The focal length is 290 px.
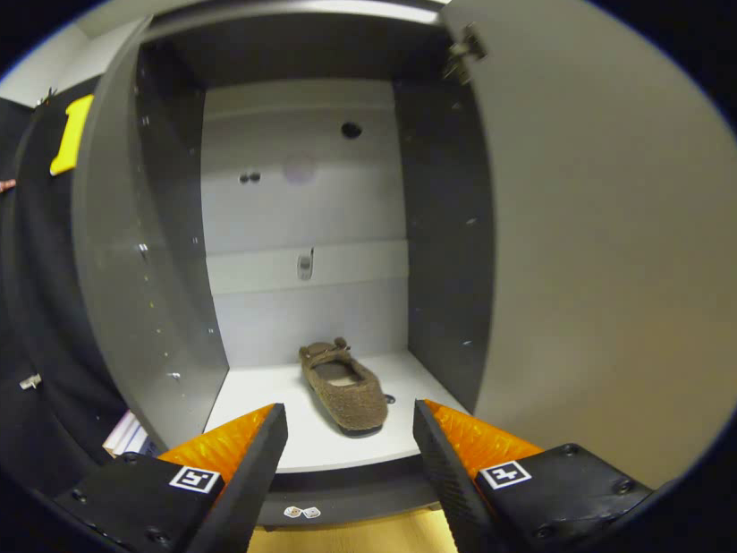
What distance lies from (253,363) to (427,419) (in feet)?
1.370

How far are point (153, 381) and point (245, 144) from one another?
0.408 metres

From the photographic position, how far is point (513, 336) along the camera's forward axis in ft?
0.807

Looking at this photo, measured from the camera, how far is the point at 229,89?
1.208ft

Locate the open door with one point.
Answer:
[622,236]

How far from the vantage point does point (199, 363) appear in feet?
1.066

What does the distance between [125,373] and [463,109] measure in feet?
1.426

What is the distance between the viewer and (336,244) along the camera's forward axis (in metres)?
0.460

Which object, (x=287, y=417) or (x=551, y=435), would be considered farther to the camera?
(x=287, y=417)

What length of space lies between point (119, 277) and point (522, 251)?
1.122 feet

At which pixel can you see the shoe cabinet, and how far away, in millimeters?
[309, 218], 443 millimeters

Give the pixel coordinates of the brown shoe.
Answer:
(345, 386)

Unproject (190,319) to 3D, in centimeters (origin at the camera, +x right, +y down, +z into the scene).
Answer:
(-22.7, 6.3, 32.1)

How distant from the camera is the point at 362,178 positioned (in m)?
0.452

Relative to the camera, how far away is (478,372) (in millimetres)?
300

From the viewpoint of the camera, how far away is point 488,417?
0.272 meters

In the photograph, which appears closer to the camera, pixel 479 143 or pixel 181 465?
pixel 181 465

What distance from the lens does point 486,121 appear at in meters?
0.234

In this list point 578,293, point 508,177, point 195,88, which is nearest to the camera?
point 578,293

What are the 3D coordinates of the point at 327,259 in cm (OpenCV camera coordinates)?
(-6.4, -3.2, 45.9)
